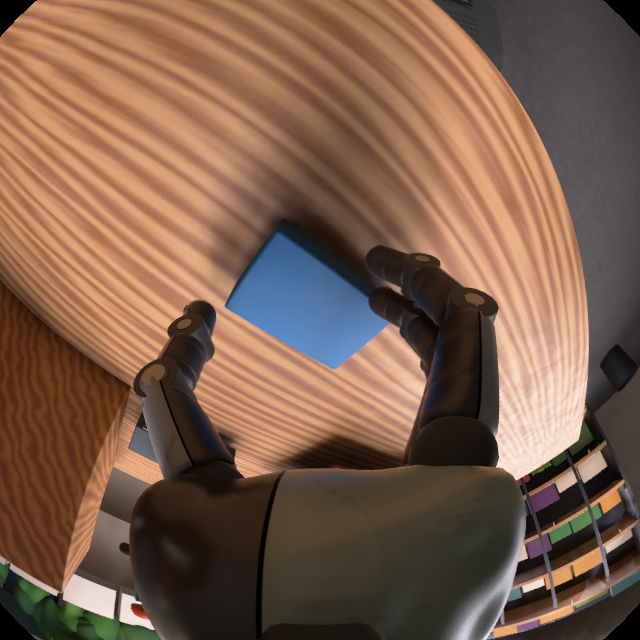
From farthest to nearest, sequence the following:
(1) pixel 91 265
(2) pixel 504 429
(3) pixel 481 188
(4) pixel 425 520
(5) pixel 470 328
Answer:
1. (2) pixel 504 429
2. (1) pixel 91 265
3. (3) pixel 481 188
4. (5) pixel 470 328
5. (4) pixel 425 520

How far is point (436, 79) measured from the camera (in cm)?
9.2

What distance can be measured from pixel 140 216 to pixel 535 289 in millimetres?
329

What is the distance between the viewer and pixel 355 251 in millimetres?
162

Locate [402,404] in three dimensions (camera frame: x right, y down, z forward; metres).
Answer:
(0.092, 0.094, 0.266)

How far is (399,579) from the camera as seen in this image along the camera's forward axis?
0.057 feet

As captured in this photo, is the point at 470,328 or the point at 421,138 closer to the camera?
the point at 470,328

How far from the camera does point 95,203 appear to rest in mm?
125

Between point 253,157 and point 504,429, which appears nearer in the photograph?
point 253,157

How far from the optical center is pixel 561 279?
172 millimetres

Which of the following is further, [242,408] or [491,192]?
[242,408]

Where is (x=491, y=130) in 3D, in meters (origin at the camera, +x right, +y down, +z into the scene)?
(0.110, -0.122, 0.107)

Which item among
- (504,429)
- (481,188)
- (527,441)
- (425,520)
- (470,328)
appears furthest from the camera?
(527,441)

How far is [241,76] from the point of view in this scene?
0.304 ft

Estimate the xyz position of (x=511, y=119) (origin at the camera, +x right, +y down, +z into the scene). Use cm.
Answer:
(12.7, -13.3, 9.9)

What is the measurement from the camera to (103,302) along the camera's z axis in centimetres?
17.6

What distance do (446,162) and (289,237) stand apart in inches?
4.27

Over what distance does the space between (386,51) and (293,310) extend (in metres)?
0.17

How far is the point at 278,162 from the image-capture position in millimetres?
127

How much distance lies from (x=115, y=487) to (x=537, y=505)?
14.328 feet

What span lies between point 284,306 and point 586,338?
0.41m

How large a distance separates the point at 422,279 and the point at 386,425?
251 millimetres

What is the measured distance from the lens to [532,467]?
64.6 cm
